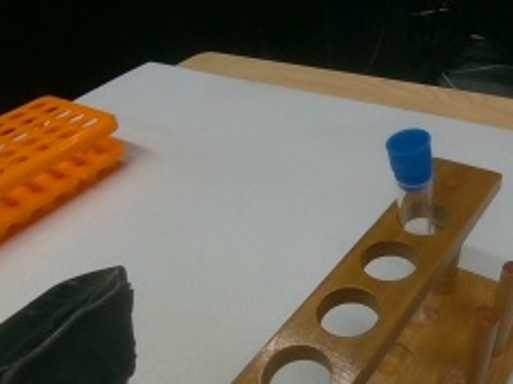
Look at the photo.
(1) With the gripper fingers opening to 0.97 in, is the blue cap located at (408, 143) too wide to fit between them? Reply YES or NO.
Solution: NO
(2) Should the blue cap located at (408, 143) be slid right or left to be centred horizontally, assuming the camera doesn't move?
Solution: left
